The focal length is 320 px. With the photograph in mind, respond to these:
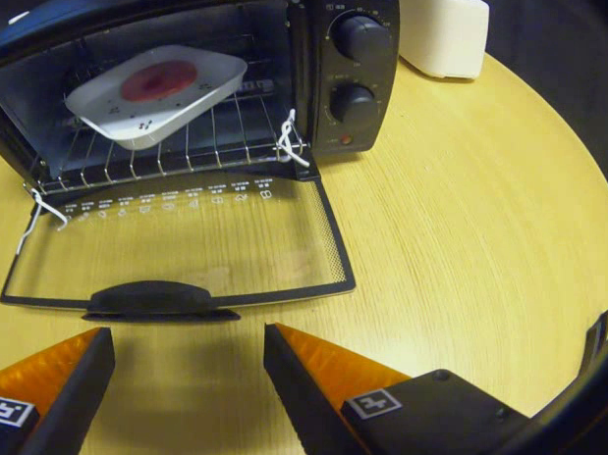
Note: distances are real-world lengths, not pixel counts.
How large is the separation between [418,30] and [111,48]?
42.5 centimetres

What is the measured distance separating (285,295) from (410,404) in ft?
0.446

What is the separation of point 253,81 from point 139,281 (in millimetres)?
241

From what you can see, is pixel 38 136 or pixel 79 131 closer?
pixel 38 136

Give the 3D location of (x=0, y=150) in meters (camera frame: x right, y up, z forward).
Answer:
(-0.239, 0.071, 0.166)

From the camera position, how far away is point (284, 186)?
27.7 cm

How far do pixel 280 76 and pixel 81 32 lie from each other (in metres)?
0.161

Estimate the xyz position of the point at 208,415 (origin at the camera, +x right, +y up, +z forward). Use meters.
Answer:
(-0.046, -0.139, 0.167)

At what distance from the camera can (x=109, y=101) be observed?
22.3cm

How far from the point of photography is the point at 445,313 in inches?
8.65

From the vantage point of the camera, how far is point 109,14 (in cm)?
11.5

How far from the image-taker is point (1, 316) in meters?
0.174

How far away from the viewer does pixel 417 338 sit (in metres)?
0.208

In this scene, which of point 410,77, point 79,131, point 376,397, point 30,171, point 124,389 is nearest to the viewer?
point 376,397

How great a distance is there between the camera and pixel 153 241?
235 mm

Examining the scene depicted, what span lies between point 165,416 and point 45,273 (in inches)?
6.73

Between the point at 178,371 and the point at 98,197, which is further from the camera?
the point at 98,197

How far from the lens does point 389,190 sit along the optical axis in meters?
0.284

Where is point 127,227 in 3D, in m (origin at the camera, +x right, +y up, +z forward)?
(-0.145, -0.001, 0.239)

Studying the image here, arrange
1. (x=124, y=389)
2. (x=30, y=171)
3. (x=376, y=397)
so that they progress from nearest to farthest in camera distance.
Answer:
(x=376, y=397) → (x=124, y=389) → (x=30, y=171)

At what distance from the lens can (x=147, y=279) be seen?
0.216 meters

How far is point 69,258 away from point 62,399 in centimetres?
19.6

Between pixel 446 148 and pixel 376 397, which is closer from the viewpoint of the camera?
pixel 376 397
